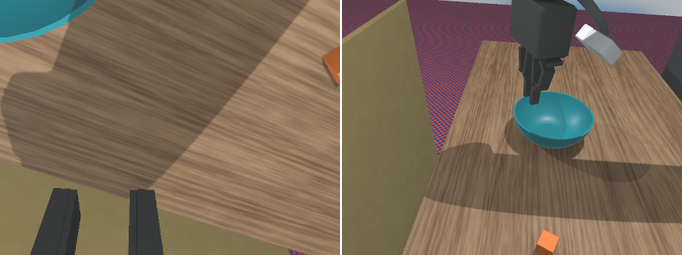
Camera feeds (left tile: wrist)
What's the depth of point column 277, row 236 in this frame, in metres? 0.412 metres
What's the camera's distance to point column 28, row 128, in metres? 0.288 metres
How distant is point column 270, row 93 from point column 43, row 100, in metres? 0.179 metres
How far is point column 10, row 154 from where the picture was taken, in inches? 12.0 inches
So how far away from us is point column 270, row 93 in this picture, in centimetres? 28.7 centimetres
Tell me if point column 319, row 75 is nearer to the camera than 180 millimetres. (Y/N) N
